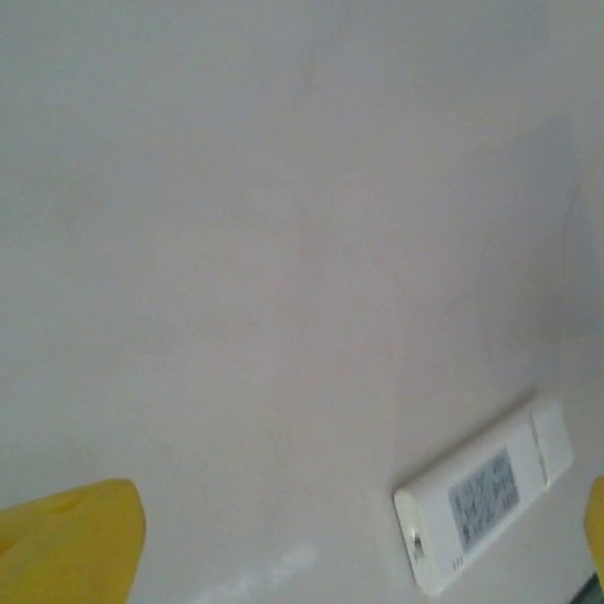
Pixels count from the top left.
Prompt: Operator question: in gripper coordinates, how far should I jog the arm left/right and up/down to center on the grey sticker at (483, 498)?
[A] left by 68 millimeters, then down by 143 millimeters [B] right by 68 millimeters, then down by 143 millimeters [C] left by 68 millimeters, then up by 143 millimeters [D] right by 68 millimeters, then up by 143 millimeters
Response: B

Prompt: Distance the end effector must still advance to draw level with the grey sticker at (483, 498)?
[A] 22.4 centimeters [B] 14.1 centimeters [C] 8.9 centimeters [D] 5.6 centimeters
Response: B

